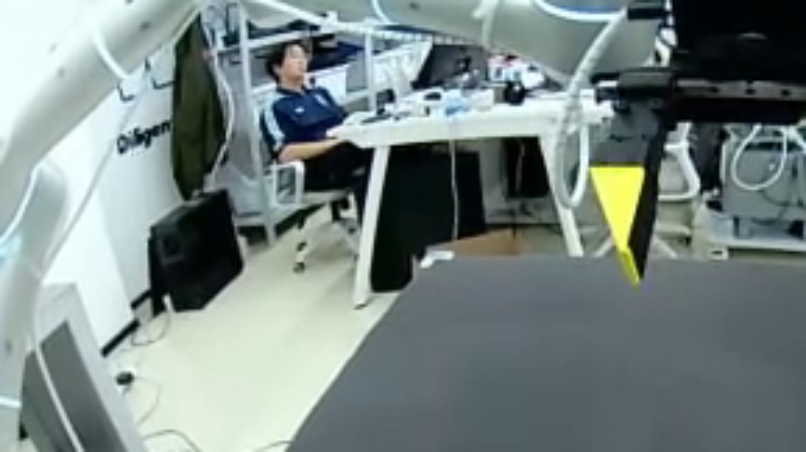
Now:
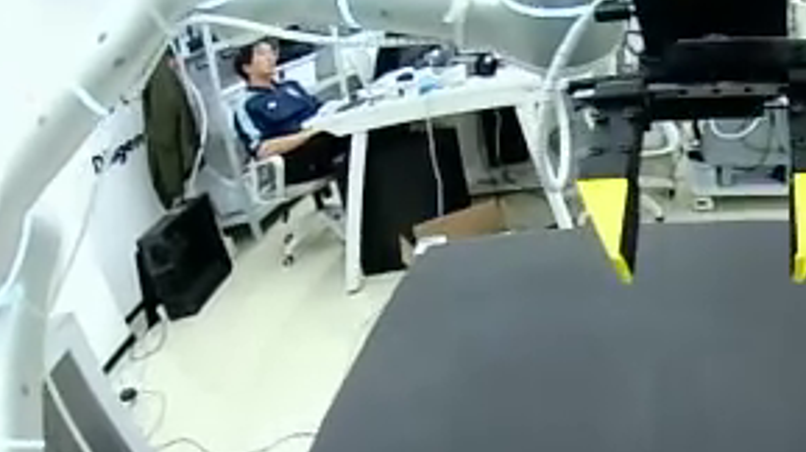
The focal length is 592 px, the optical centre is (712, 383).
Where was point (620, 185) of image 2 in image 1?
[637, 174]
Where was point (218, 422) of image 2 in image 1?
[210, 419]
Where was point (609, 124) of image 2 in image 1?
[632, 114]
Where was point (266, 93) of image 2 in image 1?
[295, 97]
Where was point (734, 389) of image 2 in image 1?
[737, 425]
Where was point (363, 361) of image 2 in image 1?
[356, 362]
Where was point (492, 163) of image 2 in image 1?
[511, 193]
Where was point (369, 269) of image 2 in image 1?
[378, 285]
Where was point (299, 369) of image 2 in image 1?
[298, 375]
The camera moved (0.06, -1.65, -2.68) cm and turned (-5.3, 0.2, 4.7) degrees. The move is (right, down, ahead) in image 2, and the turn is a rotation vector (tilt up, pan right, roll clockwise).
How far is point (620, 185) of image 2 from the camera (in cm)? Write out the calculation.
Same point in image 1: (637, 174)
Lens distortion: too large to triangulate
Depth by eye ≈ 22.0 cm
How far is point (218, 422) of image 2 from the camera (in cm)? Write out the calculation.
Same point in image 1: (210, 419)
Lens distortion: too large to triangulate
Depth by eye ≈ 158.1 cm
